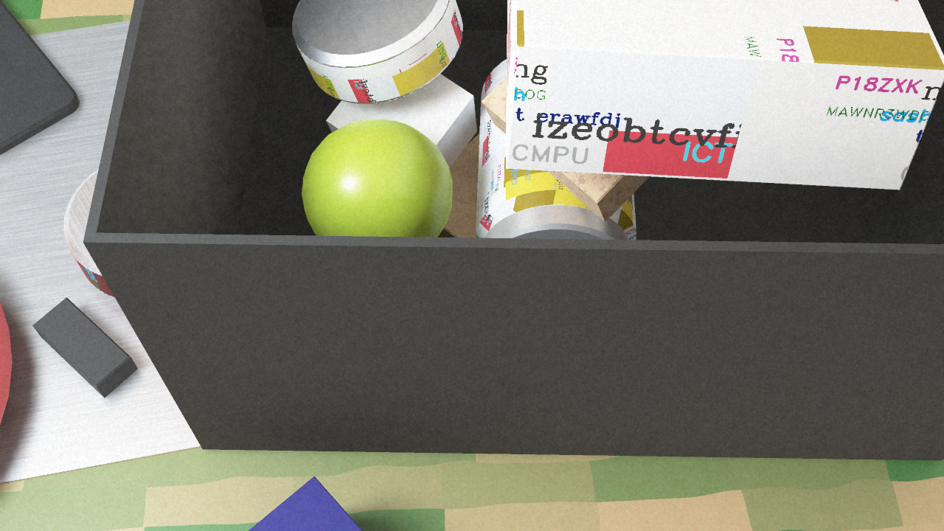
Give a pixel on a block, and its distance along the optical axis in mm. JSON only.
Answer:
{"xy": [85, 347], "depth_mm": 636}

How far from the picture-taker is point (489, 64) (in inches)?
29.63

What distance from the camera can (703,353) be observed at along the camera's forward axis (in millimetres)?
509

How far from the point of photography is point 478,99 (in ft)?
2.422

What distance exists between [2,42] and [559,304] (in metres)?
0.475

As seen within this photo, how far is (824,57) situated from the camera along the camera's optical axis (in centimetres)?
44.4

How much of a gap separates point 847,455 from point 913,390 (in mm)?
88

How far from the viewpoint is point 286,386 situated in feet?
1.799

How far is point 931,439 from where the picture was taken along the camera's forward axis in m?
0.594

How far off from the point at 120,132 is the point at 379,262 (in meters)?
0.120

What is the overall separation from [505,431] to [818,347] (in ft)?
0.559

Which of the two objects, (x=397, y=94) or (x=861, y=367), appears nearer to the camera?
(x=861, y=367)

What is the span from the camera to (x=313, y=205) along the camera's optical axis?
0.548 metres

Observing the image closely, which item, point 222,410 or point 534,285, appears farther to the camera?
point 222,410

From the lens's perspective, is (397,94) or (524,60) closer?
(524,60)

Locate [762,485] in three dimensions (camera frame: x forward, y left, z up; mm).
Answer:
(617, -156, -118)

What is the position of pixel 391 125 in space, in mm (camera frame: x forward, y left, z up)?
(550, 39, 67)

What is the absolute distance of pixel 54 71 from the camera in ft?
2.438
